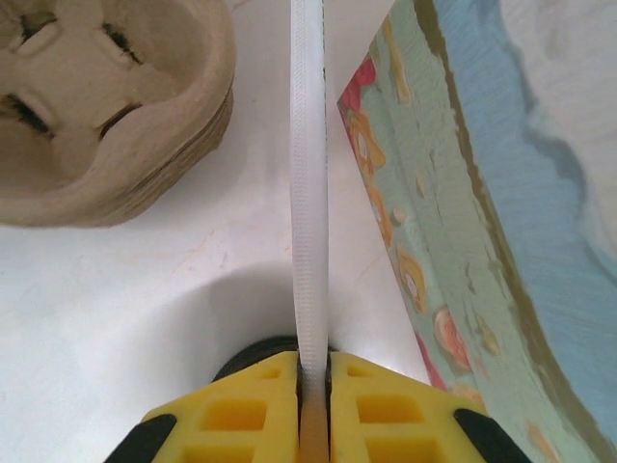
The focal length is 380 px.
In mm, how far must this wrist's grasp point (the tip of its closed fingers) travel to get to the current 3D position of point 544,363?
59

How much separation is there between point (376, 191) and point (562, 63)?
13.6cm

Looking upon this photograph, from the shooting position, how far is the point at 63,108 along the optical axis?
0.485 ft

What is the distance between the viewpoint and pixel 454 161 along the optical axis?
11.0 centimetres

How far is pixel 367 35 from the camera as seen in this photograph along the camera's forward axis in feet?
0.720

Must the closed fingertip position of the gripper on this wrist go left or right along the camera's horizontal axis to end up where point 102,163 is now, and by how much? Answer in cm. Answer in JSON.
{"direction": "left", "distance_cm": 6.5}

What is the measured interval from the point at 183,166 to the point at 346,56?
124mm

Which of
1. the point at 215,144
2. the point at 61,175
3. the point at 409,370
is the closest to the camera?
the point at 61,175

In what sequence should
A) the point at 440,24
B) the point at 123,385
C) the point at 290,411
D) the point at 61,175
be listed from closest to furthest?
the point at 290,411
the point at 440,24
the point at 61,175
the point at 123,385

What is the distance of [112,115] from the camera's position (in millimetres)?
151

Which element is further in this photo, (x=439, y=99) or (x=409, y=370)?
(x=409, y=370)

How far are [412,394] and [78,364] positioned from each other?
194mm

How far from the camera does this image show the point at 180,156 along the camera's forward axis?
0.435ft

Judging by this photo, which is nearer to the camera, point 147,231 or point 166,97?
point 166,97

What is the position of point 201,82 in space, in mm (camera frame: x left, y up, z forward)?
(35, 48, 122)

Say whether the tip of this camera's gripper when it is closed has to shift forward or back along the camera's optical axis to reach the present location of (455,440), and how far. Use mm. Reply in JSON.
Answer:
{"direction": "back", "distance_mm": 37}

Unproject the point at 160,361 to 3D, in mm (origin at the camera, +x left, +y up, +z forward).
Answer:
(80, -70, 203)

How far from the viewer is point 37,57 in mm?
146

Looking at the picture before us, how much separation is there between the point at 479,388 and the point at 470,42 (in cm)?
12.4

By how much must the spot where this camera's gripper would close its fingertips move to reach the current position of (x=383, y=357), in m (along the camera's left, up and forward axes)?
(-0.042, -0.039, 0.127)

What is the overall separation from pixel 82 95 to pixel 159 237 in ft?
0.261

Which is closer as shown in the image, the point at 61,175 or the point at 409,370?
the point at 61,175

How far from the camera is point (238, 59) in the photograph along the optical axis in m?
0.209

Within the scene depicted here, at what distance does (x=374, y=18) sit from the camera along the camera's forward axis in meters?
0.220

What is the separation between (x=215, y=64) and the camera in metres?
0.123

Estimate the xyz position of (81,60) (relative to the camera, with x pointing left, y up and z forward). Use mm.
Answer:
(90, 68, 149)

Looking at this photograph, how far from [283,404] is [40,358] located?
19.0 cm
